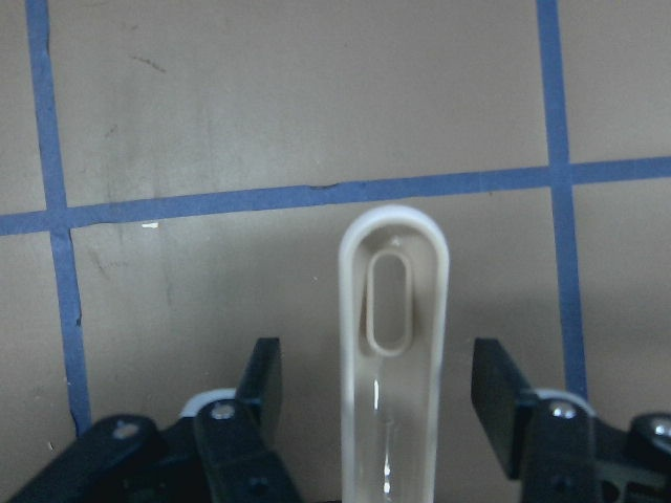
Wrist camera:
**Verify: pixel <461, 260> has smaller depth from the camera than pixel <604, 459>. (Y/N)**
N.

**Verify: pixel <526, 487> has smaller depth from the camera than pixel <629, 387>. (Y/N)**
Y.

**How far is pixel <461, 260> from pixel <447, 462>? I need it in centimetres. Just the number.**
9.5

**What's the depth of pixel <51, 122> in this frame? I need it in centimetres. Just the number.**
23.6

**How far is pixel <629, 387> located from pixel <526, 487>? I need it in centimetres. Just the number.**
17.7

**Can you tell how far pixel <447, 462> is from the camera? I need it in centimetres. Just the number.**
22.8

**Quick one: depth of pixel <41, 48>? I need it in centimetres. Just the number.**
23.7

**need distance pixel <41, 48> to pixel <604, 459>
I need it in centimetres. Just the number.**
28.2

